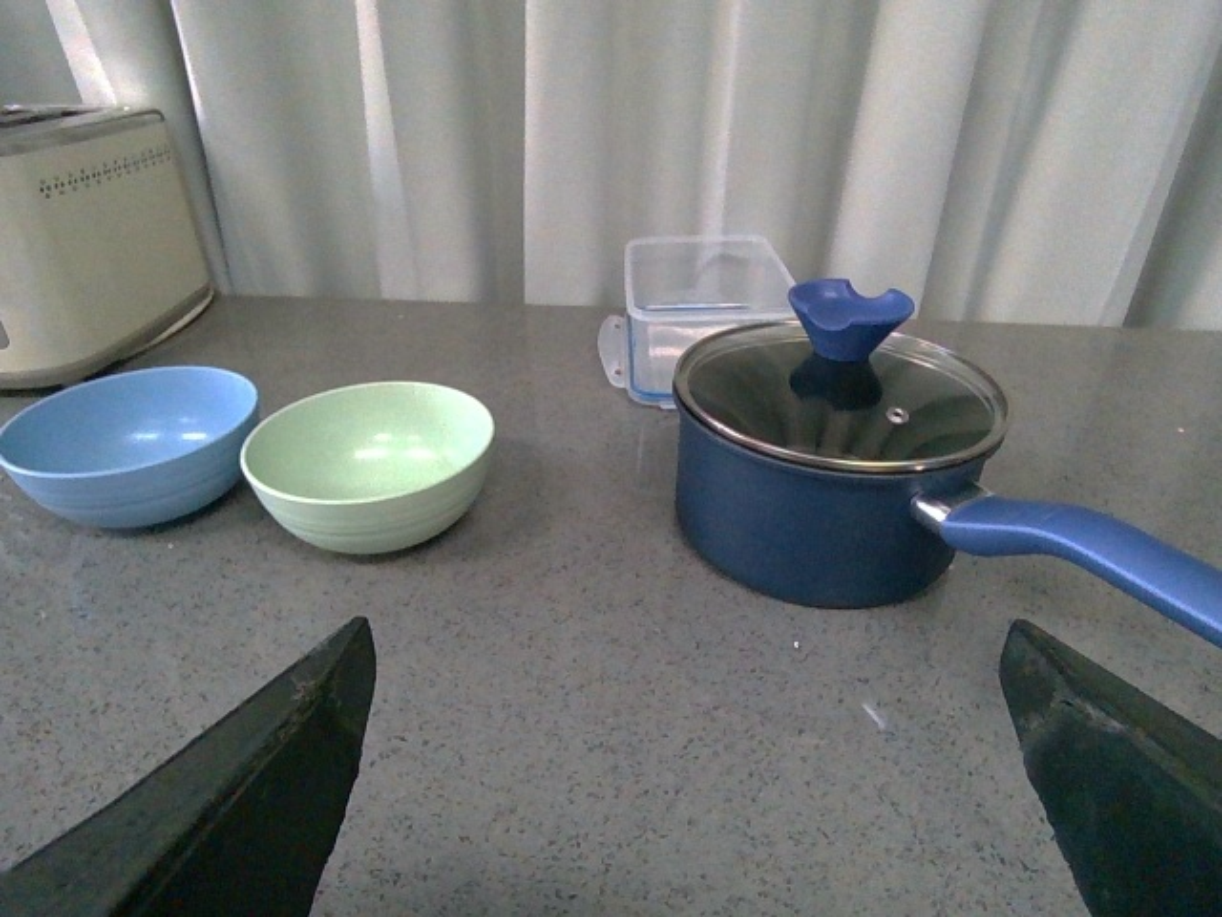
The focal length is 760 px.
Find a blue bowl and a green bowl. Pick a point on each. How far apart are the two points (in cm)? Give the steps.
Blue bowl: at (128, 449), depth ≈ 48.1 cm
Green bowl: at (367, 469), depth ≈ 47.2 cm
Offset across the image ≈ 15.7 cm
Depth offset = 48.1 - 47.2 = 0.9 cm
Total distance = √(offset across the image² + depth offset²) = √(15.7² + 0.9²) = 15.7 cm
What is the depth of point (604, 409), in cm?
57.4
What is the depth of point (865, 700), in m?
0.33
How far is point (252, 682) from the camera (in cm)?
34.1
